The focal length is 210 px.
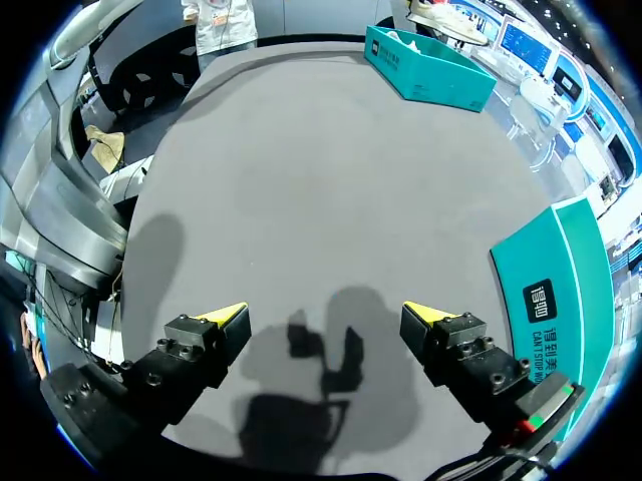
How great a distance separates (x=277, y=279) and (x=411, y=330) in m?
0.184

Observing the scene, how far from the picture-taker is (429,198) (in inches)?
12.00

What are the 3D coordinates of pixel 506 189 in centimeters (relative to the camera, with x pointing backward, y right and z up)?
(-32.6, 38.7, 8.7)

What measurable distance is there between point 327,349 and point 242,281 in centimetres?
13.1

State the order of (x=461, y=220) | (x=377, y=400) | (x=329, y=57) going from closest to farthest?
(x=377, y=400) → (x=461, y=220) → (x=329, y=57)

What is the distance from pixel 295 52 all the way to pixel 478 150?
2.386 feet

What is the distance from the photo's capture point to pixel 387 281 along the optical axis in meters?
0.250

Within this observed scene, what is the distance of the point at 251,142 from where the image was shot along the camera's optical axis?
13.82 inches

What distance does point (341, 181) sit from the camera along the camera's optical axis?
313 millimetres

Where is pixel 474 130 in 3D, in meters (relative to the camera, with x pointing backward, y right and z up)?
(-0.411, 0.393, 0.263)

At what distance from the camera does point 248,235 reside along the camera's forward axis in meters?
0.271

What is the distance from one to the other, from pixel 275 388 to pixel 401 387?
148mm

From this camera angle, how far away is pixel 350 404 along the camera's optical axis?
0.182 m

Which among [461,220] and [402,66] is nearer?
[461,220]

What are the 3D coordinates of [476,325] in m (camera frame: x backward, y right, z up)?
(-0.064, 0.061, -0.038)

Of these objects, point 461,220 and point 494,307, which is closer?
point 494,307

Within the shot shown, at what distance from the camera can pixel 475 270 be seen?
0.254 m

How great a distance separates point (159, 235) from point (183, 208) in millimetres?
60

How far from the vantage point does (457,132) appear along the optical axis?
39.5 cm

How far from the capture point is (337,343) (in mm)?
217

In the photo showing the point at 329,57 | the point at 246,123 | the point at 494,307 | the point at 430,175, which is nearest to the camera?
the point at 494,307

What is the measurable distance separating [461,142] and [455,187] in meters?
0.159
